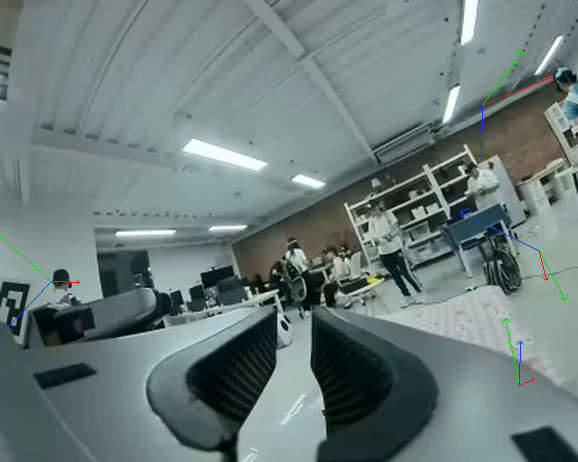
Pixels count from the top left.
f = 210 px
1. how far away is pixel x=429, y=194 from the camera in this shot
Pixel x=429, y=194 lies at roughly 3.86 metres from the camera.
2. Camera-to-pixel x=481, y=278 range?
From where the picture was taken, pixel x=481, y=278 is about 2.09 metres away.
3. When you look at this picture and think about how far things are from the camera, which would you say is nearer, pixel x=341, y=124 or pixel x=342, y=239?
Between pixel x=341, y=124 and pixel x=342, y=239, the one more in the foreground is pixel x=341, y=124.
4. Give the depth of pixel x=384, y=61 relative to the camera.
The distance between the lens and pixel x=384, y=61 is 1.96 metres.
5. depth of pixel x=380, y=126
The distance between the camera and pixel x=380, y=126 comes out to 3.50 metres.
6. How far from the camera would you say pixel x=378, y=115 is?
The z-distance from the camera to pixel x=378, y=115 is 3.13 metres.
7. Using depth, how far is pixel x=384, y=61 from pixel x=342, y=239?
The estimated distance from pixel x=342, y=239 to pixel x=384, y=61 is 3.39 metres.
